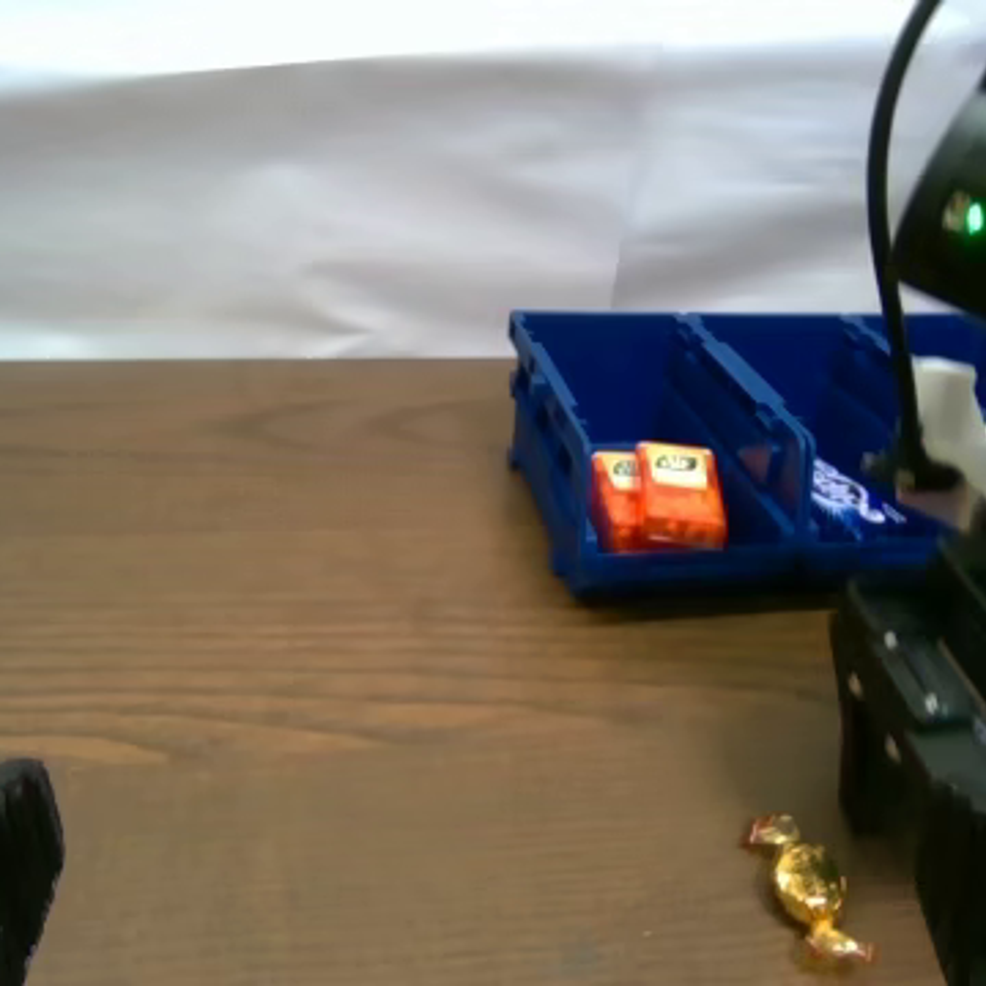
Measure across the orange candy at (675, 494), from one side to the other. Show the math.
Real size ≈ 3.5 cm
Edges: (642, 497), (718, 492)
Apparent size = √((718 - 642)² + (497 - 492)²) = 76 px
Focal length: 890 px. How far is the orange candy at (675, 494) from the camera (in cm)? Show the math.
Depth = focal length · real size / apparent size = 890 · 3.5 / 76 = 41.0 cm
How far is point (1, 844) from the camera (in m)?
0.090
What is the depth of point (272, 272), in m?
0.572
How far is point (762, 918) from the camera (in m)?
0.271
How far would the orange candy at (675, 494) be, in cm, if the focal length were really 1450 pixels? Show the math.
Depth = focal length · real size / apparent size = 1450 · 3.5 / 76 = 66.8 cm
